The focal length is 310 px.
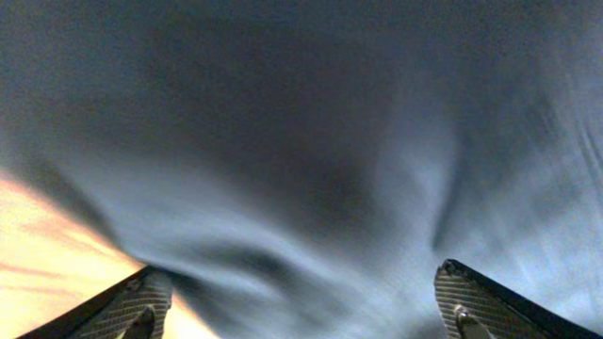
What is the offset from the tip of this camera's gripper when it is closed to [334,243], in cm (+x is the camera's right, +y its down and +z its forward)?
(1.6, 0.2, 5.4)

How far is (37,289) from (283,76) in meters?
0.190

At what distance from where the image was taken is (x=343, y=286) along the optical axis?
0.555ft

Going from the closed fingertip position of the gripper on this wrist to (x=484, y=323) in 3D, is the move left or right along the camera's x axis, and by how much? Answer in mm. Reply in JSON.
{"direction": "right", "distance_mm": 44}

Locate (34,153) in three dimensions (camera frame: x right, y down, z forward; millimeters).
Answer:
(-107, -7, 120)

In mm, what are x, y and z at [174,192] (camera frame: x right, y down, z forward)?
(-56, 10, 132)

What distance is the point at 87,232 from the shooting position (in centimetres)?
14.6

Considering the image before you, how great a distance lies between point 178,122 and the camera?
4.41 inches

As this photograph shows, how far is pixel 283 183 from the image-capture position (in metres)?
0.128

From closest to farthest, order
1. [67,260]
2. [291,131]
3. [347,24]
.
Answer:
[347,24]
[291,131]
[67,260]

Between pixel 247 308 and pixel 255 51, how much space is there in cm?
14.9

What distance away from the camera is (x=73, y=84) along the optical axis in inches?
4.10

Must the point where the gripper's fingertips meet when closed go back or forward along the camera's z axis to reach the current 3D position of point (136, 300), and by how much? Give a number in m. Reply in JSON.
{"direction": "back", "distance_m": 0.020}

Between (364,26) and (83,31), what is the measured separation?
87 mm

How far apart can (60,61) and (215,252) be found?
3.97 inches

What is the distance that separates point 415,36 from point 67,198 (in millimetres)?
154

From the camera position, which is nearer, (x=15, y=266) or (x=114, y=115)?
(x=114, y=115)

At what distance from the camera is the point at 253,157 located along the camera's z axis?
121 mm

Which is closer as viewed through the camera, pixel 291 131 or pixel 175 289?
pixel 291 131

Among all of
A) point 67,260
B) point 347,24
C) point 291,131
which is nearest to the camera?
point 347,24

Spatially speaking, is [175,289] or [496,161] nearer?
[496,161]

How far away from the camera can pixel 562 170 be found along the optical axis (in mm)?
124

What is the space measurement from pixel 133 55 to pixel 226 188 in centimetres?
6.0

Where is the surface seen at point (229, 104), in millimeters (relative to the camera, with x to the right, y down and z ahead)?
(-26, -23, 108)

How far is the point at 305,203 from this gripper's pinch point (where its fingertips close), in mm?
44

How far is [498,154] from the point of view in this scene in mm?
119

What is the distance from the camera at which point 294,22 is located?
0.092 meters
